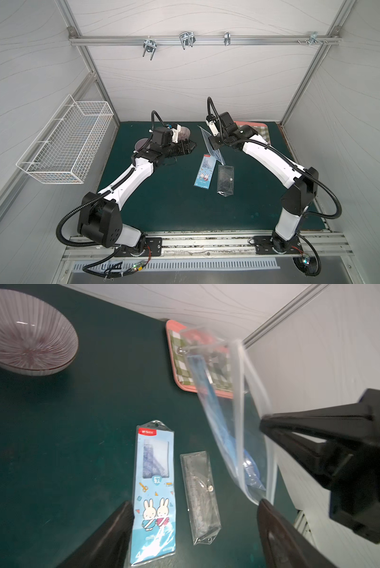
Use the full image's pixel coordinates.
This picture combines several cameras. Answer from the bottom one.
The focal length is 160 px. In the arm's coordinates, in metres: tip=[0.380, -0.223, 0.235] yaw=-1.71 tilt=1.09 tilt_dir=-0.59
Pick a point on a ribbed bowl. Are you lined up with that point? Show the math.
Ribbed bowl: pixel (20, 333)
Where the gripper would land if lowered straight down: (104, 507)
Offset right in the image ≈ -0.164 m
Offset up in the image ≈ 0.213 m
Image right, in the arm's axes = (cos(yaw), sin(yaw)) = (cos(-1.71), sin(-1.71)) = (-0.139, -0.990)
Image up, in the arm's axes = (-sin(yaw), cos(yaw)) = (0.990, -0.139)
Move = offset right · image right + offset up · image up = -0.164 · (-0.139, -0.990) + 0.213 · (0.990, -0.139) = (0.234, 0.133) m
Goal = tip + move = (0.380, -0.223) + (0.234, 0.133) = (0.614, -0.090) m
Length of the move = √(0.234² + 0.133²) = 0.269 m
Lined up (within 0.02 m)? 0.269 ≥ 0.02, so no
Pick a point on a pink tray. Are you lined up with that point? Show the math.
Pink tray: pixel (189, 389)
Where the gripper would land if lowered straight down: (104, 507)
Offset right in the image ≈ 0.152 m
Offset up in the image ≈ 0.272 m
Image right, in the arm's axes = (cos(yaw), sin(yaw)) = (cos(-1.71), sin(-1.71)) = (-0.139, -0.990)
Image up, in the arm's axes = (-sin(yaw), cos(yaw)) = (0.990, -0.139)
Move = offset right · image right + offset up · image up = 0.152 · (-0.139, -0.990) + 0.272 · (0.990, -0.139) = (0.248, -0.188) m
Goal = tip + move = (0.380, -0.223) + (0.248, -0.188) = (0.628, -0.411) m
Length of the move = √(0.248² + (-0.188)²) = 0.311 m
Lined up (within 0.02 m)? 0.311 ≥ 0.02, so no
